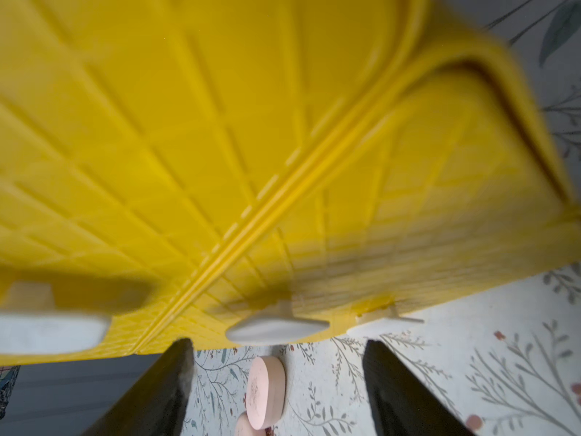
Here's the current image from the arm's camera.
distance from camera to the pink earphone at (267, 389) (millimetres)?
238 mm

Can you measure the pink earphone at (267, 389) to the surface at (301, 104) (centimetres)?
26.5 cm

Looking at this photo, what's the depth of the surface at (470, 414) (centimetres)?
13.6 cm

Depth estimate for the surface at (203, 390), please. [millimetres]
403 mm

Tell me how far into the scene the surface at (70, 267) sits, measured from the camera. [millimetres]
60 mm

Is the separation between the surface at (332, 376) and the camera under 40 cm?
yep

